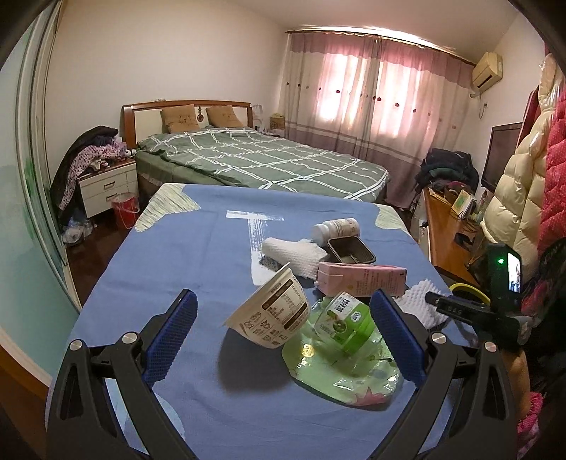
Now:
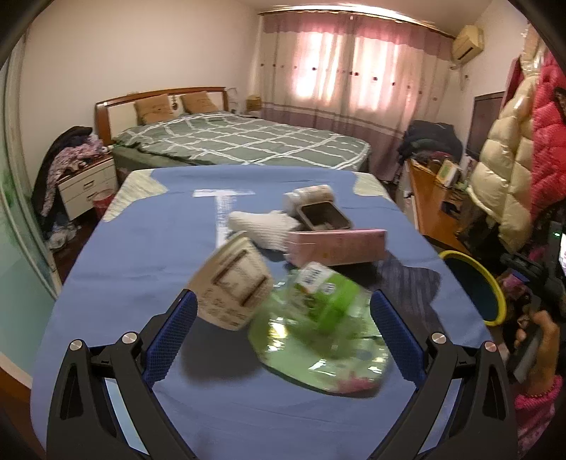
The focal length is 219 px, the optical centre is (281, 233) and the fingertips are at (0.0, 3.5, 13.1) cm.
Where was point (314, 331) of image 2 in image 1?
[338, 352]
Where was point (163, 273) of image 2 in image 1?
[201, 291]
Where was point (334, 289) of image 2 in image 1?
[359, 317]
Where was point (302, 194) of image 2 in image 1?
[332, 227]
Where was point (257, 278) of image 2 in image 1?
[299, 305]
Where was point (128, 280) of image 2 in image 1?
[163, 293]
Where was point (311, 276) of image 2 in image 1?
[341, 304]
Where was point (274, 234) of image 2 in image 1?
[305, 262]
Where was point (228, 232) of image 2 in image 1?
[262, 256]
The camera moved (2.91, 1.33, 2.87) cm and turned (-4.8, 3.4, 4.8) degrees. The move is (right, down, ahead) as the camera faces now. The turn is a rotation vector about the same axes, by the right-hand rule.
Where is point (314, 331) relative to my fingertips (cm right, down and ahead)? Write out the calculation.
Match in image 1: (338, 352)
Lens distortion: too large to triangulate
Depth by eye ≈ 19.8 cm
Right of the camera ≈ 3.3 cm
Down from the camera ≈ 9.7 cm
From the fingertips = (right, down, depth) − fingertips = (3.3, 9.7, 19.8) − (0.0, 3.5, 13.1) = (3.3, 6.2, 6.7) cm
Between the fingers? no
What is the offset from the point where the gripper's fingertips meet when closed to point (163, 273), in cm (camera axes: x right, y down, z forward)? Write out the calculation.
Match in image 1: (201, 291)
Lens distortion: too large to triangulate
Depth by eye ≈ 24.0 cm
Right of the camera ≈ -14.6 cm
Down from the camera ≈ 5.0 cm
From the fingertips = (right, down, depth) − fingertips = (-14.6, 5.0, 24.0) − (0.0, 3.5, 13.1) = (-14.6, 1.5, 10.9) cm
Between the fingers? no
